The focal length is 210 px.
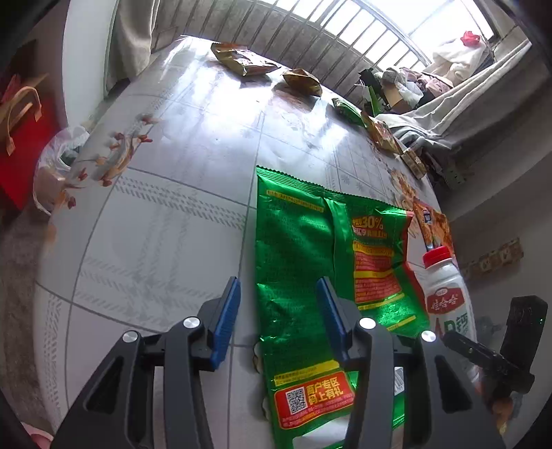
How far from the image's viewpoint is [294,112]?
27.0cm

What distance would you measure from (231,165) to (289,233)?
8.0 centimetres

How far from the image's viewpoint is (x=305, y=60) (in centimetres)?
145.5

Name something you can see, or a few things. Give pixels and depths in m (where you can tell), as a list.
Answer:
- brown bag (242,59): 0.254 m
- flat green snack bag (304,263): 0.147 m
- cloth-covered bench (459,104)
- clear plastic bag (59,162)
- table (166,221): 0.128 m

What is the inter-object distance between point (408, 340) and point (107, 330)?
0.15m

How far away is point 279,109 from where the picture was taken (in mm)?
255

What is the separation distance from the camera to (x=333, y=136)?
0.29 metres

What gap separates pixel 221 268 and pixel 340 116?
1.186 ft

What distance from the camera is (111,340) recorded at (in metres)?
0.08

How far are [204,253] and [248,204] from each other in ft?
0.18

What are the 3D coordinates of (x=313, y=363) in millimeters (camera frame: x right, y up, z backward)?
(25, -86, -120)

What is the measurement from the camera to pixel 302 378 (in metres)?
0.11

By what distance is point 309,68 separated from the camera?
1528 millimetres

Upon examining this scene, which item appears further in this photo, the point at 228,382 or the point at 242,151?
the point at 242,151

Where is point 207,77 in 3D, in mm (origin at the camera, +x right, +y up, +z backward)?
(-92, 211, -221)

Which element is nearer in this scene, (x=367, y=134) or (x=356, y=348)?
(x=356, y=348)

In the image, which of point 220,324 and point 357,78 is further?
point 357,78

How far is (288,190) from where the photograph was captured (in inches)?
6.43
